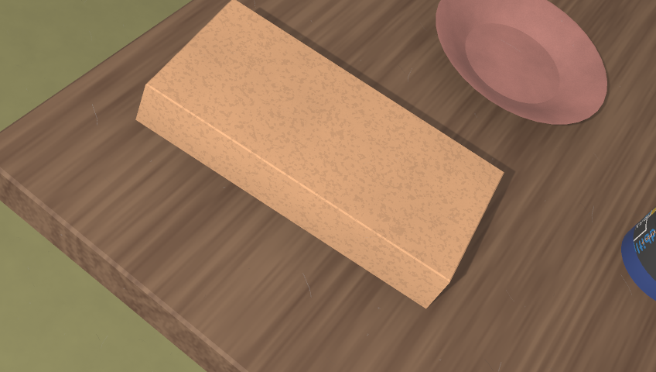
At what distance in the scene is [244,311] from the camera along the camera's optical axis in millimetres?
528

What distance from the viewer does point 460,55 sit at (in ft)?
2.330

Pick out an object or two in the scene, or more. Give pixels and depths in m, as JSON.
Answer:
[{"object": "plate", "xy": [524, 57], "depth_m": 0.744}]

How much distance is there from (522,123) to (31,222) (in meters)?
0.370

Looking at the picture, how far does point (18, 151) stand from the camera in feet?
1.763

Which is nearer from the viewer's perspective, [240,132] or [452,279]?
[240,132]

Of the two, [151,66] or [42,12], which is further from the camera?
[42,12]

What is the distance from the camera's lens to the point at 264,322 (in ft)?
1.733

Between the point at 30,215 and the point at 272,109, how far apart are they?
15.9 centimetres

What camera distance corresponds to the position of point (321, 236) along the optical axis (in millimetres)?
571

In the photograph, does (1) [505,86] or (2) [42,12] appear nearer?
(1) [505,86]

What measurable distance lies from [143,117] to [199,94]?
0.134 ft

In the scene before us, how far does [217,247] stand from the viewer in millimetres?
546

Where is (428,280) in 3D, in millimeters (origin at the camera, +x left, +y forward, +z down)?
(-60, 553, 57)

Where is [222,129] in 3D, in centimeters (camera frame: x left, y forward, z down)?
(6.4, 55.2, -3.4)

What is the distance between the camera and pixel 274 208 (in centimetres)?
57.4

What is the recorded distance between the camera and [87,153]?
55.3 centimetres

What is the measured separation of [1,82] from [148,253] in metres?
1.193
